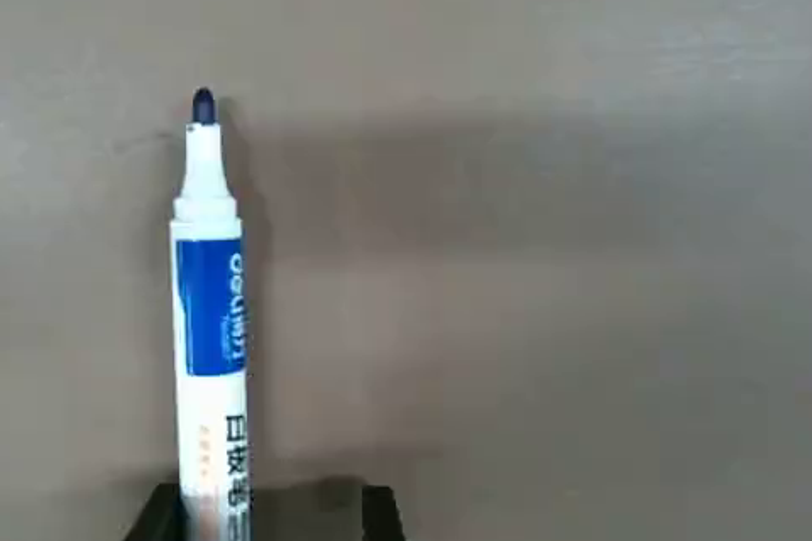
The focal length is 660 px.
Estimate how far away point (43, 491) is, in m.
0.160
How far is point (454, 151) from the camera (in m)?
0.147
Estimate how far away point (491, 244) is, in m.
0.151
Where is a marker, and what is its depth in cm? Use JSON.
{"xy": [203, 229], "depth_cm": 12.8}
